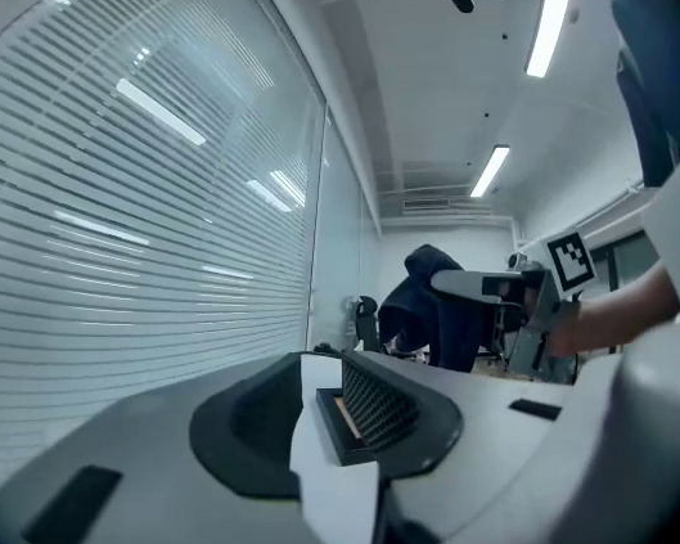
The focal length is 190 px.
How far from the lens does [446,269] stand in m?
0.215

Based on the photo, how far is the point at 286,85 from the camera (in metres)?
0.640

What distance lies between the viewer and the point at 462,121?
1946 millimetres

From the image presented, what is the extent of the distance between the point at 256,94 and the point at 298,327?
3.027 feet

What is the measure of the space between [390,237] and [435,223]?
2.960 feet

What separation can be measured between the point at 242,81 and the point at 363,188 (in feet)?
6.378

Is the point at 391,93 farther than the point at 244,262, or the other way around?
the point at 391,93

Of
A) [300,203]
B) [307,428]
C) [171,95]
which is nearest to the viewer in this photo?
[307,428]

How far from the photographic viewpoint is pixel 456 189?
324.5 centimetres

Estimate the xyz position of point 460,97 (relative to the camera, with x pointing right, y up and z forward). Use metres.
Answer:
(1.531, 2.027, 1.612)

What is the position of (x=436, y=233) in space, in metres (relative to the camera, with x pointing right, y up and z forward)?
(1.843, 0.701, 3.487)

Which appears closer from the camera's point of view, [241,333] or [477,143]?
[241,333]

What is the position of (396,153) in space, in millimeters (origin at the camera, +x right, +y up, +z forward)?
(940, 1849, 2711)

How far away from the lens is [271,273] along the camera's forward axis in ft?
2.037

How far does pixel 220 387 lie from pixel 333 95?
68.79 inches

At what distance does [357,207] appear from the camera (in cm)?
193.1

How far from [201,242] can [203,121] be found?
0.304 metres

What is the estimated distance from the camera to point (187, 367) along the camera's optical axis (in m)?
0.308

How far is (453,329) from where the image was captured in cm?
20.4

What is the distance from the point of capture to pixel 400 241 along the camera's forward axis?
3.684 meters

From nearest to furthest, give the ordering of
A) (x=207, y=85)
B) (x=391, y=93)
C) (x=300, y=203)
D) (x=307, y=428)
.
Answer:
(x=307, y=428) < (x=207, y=85) < (x=300, y=203) < (x=391, y=93)

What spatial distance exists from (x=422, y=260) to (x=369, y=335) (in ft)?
4.924

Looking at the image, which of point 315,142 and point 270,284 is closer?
point 270,284
